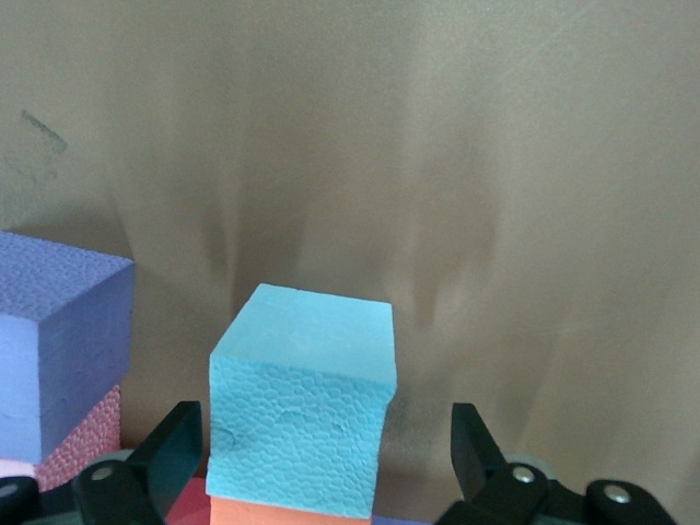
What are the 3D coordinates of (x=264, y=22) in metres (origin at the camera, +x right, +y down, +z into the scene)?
(-0.033, -0.089, 0.153)

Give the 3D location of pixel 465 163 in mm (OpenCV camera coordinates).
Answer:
(44, -41, 167)

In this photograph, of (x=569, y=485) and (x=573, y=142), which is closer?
(x=573, y=142)

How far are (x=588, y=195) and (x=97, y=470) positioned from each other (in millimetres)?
188

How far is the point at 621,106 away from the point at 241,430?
0.588 feet

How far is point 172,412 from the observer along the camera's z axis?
139mm

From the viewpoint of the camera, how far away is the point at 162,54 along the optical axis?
0.158 meters

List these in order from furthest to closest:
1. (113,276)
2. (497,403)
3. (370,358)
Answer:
(497,403), (113,276), (370,358)

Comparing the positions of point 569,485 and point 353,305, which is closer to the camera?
point 353,305

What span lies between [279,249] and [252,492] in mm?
93

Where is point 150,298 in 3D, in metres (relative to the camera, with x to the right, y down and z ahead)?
(-0.092, 0.014, 0.191)

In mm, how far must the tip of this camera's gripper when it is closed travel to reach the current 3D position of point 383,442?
60

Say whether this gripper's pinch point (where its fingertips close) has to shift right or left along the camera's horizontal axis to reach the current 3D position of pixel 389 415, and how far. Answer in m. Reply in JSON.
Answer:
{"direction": "right", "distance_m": 0.028}

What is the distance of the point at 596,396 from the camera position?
0.199 metres

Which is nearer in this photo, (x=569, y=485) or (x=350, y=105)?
(x=350, y=105)

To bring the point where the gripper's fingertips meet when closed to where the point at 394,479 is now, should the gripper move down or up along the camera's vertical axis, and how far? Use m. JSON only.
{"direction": "down", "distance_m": 0.049}

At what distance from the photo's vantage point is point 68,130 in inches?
6.63

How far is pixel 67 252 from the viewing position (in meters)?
0.178

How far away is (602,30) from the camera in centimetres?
15.0

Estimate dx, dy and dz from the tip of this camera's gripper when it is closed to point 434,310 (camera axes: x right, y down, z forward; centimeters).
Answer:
(4.6, -4.3, 2.4)

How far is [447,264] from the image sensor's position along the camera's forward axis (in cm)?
18.1

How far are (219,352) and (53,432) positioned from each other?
7.9 cm

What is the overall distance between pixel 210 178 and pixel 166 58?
0.046 metres

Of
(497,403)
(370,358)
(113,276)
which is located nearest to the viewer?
(370,358)

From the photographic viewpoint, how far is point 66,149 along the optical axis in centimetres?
17.1

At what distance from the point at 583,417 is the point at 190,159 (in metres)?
0.214

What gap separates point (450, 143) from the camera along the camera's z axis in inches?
6.48
